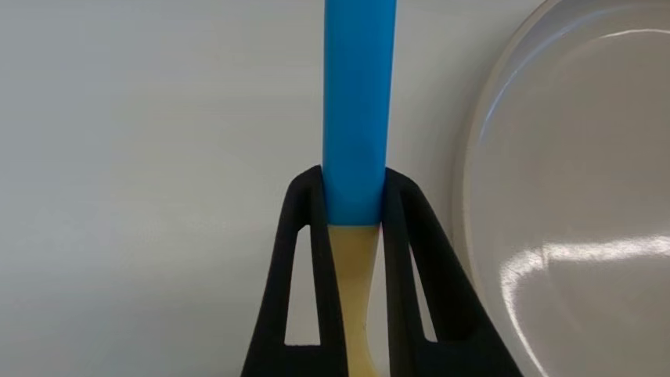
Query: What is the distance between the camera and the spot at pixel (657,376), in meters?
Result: roughly 0.198 meters
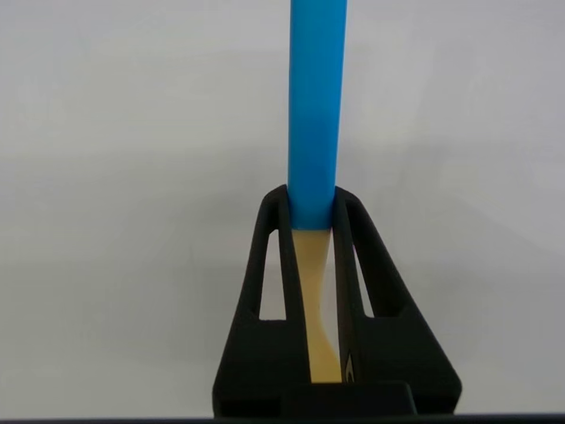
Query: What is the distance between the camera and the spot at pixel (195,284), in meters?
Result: roughly 0.184 meters
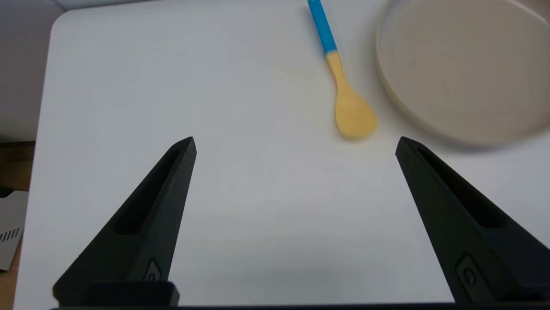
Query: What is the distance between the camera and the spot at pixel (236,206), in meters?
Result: roughly 0.298 meters
